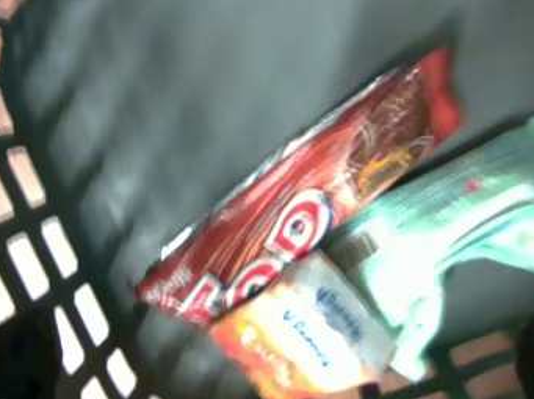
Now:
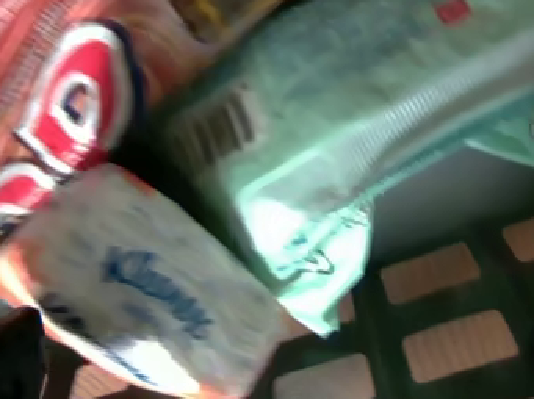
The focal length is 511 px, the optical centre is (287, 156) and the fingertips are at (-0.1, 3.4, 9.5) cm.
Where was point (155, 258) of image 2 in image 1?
[339, 296]
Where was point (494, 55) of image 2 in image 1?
[487, 205]
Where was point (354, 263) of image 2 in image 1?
[434, 323]
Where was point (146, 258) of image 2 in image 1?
[336, 295]
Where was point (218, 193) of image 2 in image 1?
[359, 278]
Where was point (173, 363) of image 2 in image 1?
[348, 349]
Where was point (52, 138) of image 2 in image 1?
[282, 245]
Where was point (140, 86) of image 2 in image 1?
[331, 219]
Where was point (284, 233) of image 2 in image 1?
[395, 294]
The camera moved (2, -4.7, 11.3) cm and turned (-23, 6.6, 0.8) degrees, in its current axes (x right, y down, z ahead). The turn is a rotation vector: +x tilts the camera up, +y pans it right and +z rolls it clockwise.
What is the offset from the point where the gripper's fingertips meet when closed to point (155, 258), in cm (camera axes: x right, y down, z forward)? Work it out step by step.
Same point in image 1: (339, 296)
Lens distortion: small
With the camera's turn undone = (339, 296) rotated by (23, -6.6, -0.8) degrees = (279, 86)
Parallax in y = 86 − 258 = -172 px
Pixels from centre = 86 − 156 = -70 px
Depth = (focal length × move down − pixels from centre × move ahead) ÷ parallax = (511 × (-4.7) − (-70) × 11.3) ÷ (-172) = (-2401.7 − (-791)) ÷ (-172) = -1610.7 ÷ (-172) = 9.4 cm
Right of the camera = (x − centre x) × depth ÷ focal length = (155 − 287) × 9.4 ÷ 511 = -2.4 cm
Down from the camera = (y − centre y) × depth ÷ focal length = (258 − 156) × 9.4 ÷ 511 = 1.9 cm
Offset = (right, down, depth) − fingertips = (-2.4, 1.9, 9.4) − (-0.1, 3.4, 9.5) = (-2.3, -1.5, -0.1) cm
Between the fingers? maybe
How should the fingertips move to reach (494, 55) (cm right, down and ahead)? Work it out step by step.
Same point in image 1: (487, 205)
Lens distortion: small
With the camera's turn undone = (487, 205) rotated by (23, -6.6, -0.8) degrees = (427, -6)
Parallax in x = 427 − 494 = -67 px
Pixels from centre = 427 − 287 = 140 px
Depth = (focal length × move right − pixels from centre × move ahead) ÷ parallax = (511 × 2 − 140 × 11.3) ÷ (-67) = (1022 − 1582) ÷ (-67) = -560 ÷ (-67) = 8.4 cm
Right of the camera = (x − centre x) × depth ÷ focal length = (494 − 287) × 8.4 ÷ 511 = 3.4 cm
Down from the camera = (y − centre y) × depth ÷ focal length = (55 − 156) × 8.4 ÷ 511 = -1.7 cm
Offset = (right, down, depth) − fingertips = (3.4, -1.7, 8.4) − (-0.1, 3.4, 9.5) = (3.5, -5.1, -1.1) cm
Between the fingers? no
